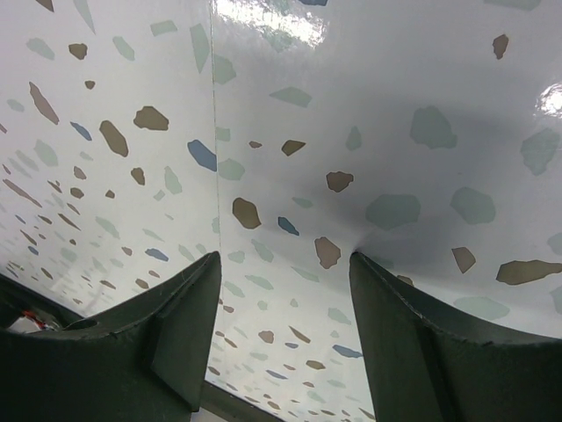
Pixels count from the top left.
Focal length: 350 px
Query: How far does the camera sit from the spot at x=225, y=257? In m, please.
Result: About 0.192 metres
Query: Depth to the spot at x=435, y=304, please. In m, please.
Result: About 0.087 metres
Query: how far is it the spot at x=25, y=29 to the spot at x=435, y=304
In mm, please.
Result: About 178 millimetres
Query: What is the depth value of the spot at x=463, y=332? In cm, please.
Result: About 6.4 centimetres
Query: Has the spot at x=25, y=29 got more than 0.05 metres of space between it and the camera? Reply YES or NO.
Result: YES
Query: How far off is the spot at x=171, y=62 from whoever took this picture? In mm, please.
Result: About 119 millimetres
